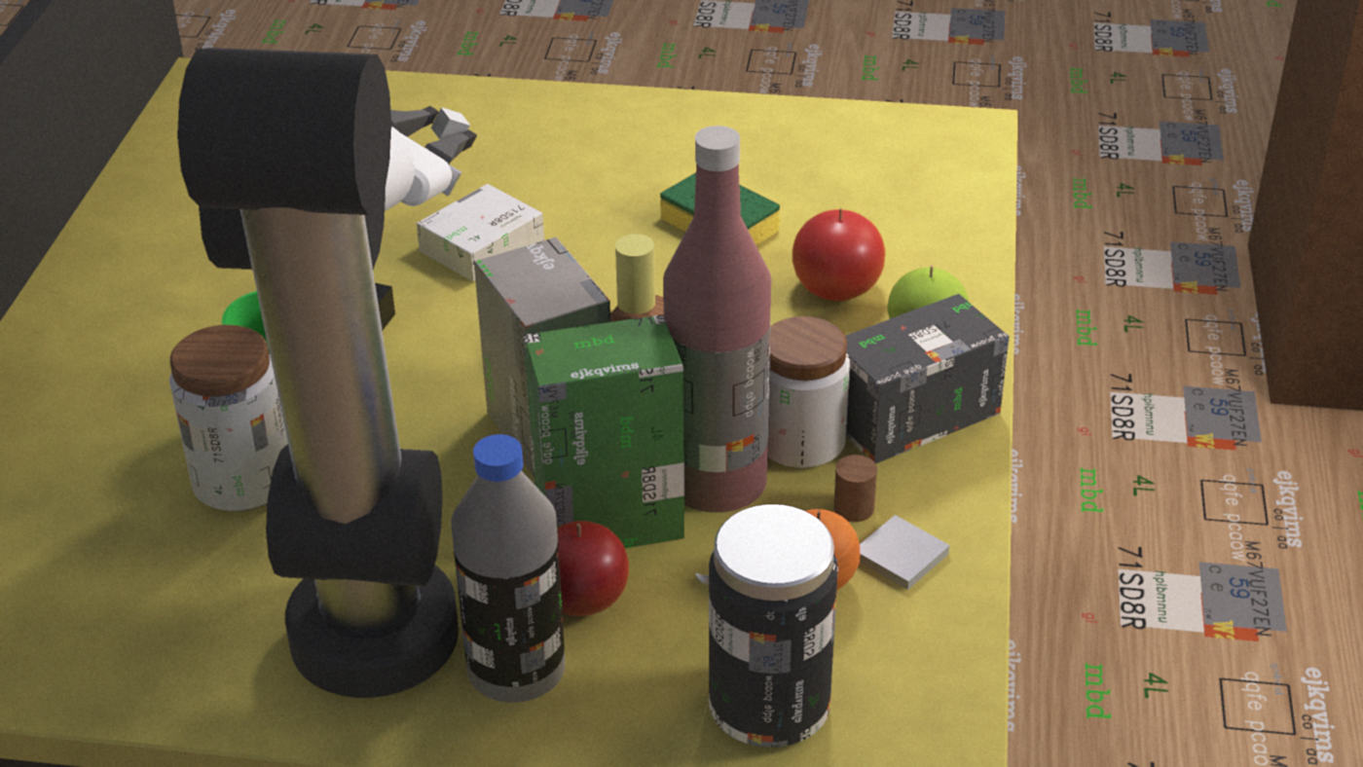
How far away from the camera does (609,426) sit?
1386 millimetres

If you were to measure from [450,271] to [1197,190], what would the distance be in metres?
1.544

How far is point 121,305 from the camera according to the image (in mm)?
1702

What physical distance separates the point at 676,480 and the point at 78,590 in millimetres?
434

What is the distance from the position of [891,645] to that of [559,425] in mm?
274

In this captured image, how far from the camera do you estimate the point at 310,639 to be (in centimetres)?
134.3

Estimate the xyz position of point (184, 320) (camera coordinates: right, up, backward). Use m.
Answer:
(-0.417, 0.053, -1.684)

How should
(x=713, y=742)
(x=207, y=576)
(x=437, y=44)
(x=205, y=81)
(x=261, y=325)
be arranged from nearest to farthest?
(x=205, y=81)
(x=713, y=742)
(x=207, y=576)
(x=261, y=325)
(x=437, y=44)

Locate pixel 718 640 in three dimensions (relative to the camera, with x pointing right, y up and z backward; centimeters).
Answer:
(2.3, -16.3, -127.2)

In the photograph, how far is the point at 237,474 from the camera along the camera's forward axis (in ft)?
4.815

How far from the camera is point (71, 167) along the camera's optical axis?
180.1 centimetres

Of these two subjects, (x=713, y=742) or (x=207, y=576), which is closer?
(x=713, y=742)

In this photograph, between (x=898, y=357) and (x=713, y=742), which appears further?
(x=898, y=357)

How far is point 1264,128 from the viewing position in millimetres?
3069

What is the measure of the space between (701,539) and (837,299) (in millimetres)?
302

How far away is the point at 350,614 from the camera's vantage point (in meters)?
1.330

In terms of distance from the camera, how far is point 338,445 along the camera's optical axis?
123.0 centimetres

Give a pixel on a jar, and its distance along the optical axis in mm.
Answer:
(227, 415), 1433 mm
